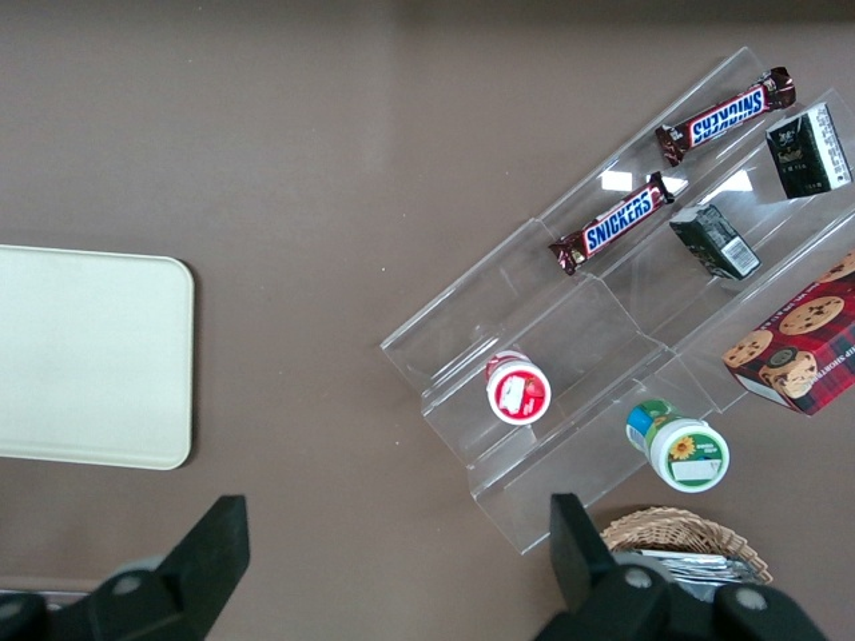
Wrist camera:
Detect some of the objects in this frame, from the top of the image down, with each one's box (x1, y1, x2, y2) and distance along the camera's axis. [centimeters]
clear plastic organizer: [382, 48, 854, 552]; 59.6 cm
chocolate bar: [549, 172, 673, 275]; 52.3 cm
chocolate bar: [669, 204, 761, 280]; 48.2 cm
red-labeled white cup: [485, 350, 552, 425]; 40.8 cm
green-labeled white container: [627, 399, 729, 493]; 37.1 cm
wicker basket: [601, 507, 772, 584]; 59.6 cm

